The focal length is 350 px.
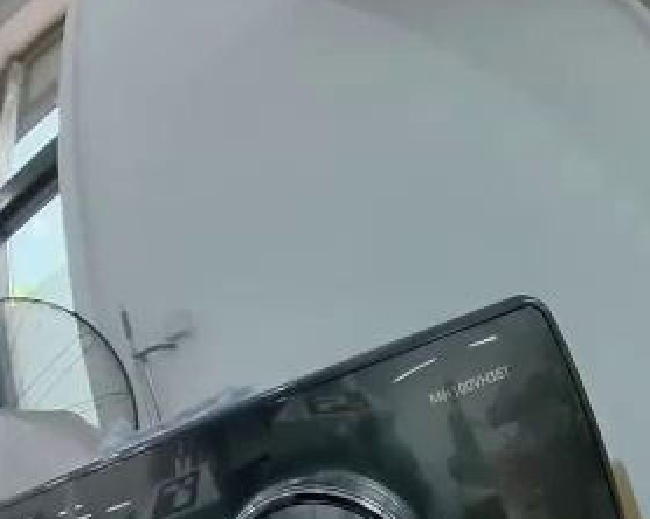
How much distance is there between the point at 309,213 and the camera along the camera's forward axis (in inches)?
37.87

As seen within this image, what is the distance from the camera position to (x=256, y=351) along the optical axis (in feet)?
2.82

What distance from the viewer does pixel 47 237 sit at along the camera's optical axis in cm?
153.4

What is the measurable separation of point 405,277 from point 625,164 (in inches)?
29.28

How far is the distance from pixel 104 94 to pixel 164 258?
0.86 m

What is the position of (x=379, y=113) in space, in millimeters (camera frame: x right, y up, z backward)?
(151, 419, -1038)

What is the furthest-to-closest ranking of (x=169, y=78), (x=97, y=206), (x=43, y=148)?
(x=43, y=148) → (x=169, y=78) → (x=97, y=206)

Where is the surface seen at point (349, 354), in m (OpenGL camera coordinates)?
(0.058, -0.220, -0.819)

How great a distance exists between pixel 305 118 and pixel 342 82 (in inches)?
6.48

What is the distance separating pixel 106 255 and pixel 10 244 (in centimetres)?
114.1

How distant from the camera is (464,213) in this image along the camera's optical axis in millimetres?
893

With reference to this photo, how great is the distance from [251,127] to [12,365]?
1055 millimetres

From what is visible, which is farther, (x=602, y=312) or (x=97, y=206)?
(x=97, y=206)

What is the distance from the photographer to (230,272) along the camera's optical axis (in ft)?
3.10

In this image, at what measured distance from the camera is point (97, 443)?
247mm

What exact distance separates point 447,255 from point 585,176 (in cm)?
47.3

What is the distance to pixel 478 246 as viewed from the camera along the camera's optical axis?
85.8 cm

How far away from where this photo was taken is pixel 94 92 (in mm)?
1354

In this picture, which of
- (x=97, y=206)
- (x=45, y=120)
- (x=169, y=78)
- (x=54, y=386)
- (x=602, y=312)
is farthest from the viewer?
(x=45, y=120)

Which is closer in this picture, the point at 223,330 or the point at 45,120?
the point at 223,330

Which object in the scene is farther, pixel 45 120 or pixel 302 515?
pixel 45 120

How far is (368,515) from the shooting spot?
76mm

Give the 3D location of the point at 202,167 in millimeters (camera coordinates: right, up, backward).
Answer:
(-361, 287, -1083)
